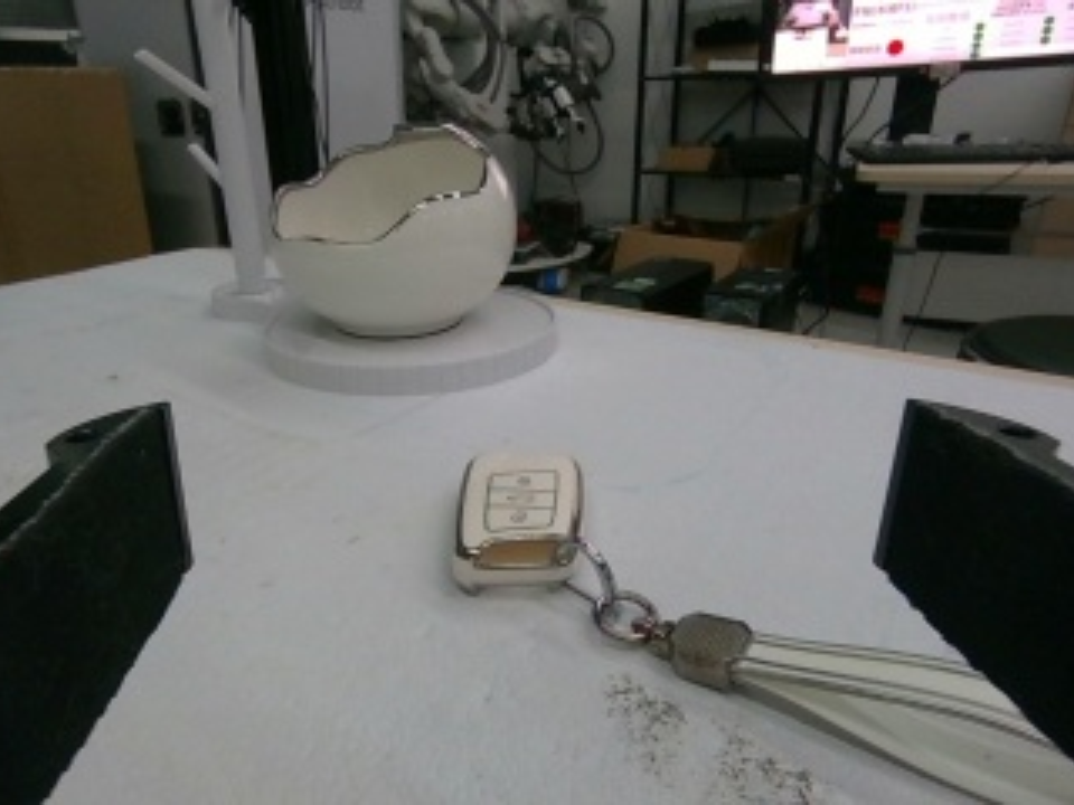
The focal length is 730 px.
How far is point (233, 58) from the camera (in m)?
0.451
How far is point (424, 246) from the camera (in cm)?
35.0
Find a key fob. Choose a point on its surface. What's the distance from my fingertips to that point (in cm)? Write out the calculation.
Where the fingertips would meet: at (510, 444), depth ≈ 11.2 cm
Key fob: at (518, 508), depth ≈ 22.4 cm
Forward = object depth − fingertip depth = 22.4 − 11.2 = 11.2 cm
Right of the fingertips ≈ 1.1 cm
Down from the fingertips ≈ 2.6 cm
Distance = √(forward² + right² + down²) = √(11.2² + 1.1² + 2.6²) = 11.6 cm
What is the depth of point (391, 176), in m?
0.439
